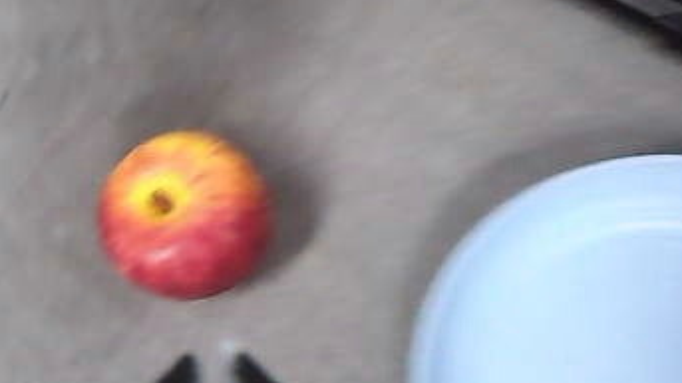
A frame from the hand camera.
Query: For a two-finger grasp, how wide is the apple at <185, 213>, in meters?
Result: 0.074 meters
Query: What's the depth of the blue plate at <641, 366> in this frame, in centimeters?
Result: 36.4 centimeters
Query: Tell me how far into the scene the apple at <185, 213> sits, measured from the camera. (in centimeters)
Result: 36.8 centimeters
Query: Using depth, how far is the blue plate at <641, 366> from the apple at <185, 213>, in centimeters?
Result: 19.5 centimeters
